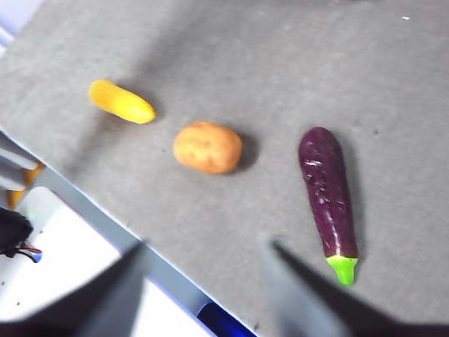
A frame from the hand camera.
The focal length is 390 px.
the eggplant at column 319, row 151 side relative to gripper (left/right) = Right
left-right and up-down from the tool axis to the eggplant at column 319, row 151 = Right 11.8 centimetres / down 5.6 centimetres
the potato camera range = 45.7 centimetres
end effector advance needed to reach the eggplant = 27.5 centimetres
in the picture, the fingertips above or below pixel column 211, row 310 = Above
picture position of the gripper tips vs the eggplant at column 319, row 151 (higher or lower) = Lower
